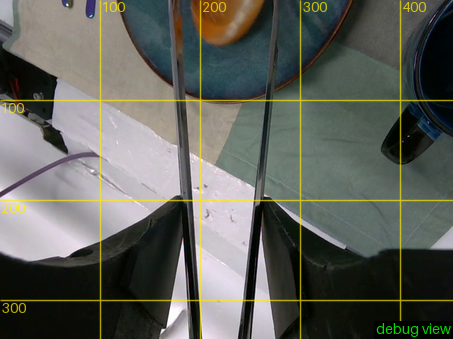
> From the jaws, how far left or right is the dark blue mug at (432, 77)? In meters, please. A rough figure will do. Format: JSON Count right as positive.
{"right_m": 0.15}
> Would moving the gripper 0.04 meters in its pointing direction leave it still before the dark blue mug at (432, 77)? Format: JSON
{"estimate": true}
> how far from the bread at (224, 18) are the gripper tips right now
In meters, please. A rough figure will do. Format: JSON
{"estimate_m": 0.15}
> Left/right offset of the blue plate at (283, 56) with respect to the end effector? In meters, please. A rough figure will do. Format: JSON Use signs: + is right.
{"right_m": 0.05}
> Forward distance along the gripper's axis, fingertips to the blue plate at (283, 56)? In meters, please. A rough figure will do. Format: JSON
{"estimate_m": 0.14}
